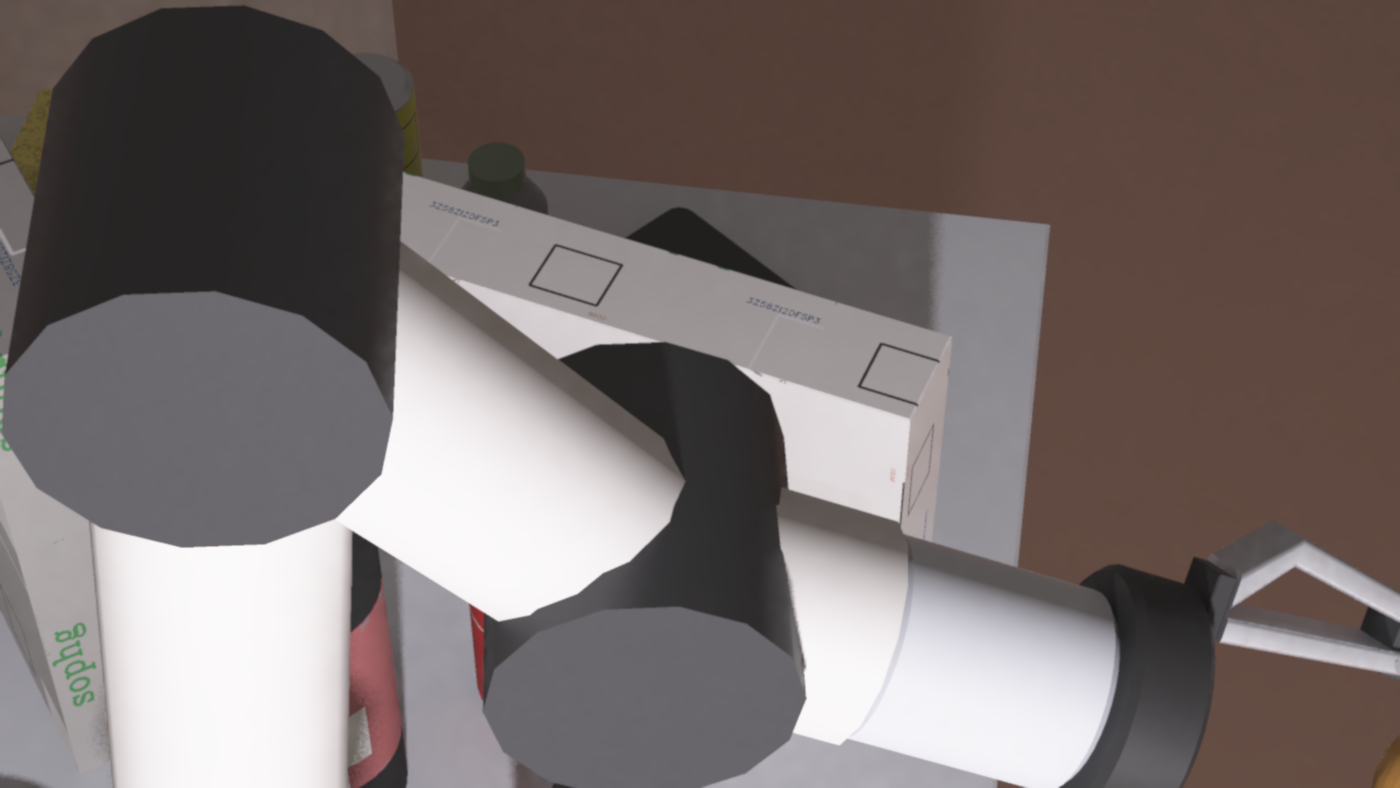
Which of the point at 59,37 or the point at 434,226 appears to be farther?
the point at 59,37

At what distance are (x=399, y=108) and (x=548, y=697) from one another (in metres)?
0.729

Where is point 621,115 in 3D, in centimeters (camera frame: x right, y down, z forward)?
(-7.9, -28.1, 281.2)

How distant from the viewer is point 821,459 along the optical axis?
4.157ft

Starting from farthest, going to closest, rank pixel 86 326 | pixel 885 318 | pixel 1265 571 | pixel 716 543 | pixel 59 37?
pixel 59 37 > pixel 885 318 > pixel 1265 571 > pixel 716 543 > pixel 86 326

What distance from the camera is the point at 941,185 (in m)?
2.744

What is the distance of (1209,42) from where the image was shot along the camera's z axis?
2.889 metres

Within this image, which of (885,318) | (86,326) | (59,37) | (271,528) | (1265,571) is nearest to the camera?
(86,326)

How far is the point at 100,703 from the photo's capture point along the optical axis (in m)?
1.300

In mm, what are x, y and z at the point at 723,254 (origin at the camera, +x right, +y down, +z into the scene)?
(13, -78, 1554)

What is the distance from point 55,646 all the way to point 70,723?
5.8cm

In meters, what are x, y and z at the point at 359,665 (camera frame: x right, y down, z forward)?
(-0.149, 0.119, 1.218)

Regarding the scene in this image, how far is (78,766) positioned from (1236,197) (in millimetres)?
1673

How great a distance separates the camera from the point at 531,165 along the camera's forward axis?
2762mm

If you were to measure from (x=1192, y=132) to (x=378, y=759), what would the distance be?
67.15 inches

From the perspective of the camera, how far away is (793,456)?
4.179 ft

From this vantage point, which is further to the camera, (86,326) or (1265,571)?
(1265,571)

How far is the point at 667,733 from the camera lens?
2.585ft

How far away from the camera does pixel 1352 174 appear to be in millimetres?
2755

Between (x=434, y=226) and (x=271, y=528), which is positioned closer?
(x=271, y=528)

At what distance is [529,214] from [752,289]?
0.378ft

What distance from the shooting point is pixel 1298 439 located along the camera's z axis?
99.24 inches

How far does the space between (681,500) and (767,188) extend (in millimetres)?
1984
